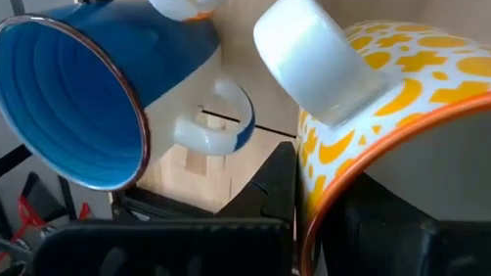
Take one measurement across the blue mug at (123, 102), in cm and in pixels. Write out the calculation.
Actual size ≈ 7.7 cm
Edge pixels: (91, 4), (144, 167)
Size in the image = √((144 - 91)² + (167 - 4)²) = 171 px
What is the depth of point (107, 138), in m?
0.179
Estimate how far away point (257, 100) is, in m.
0.230
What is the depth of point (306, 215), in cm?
7.3
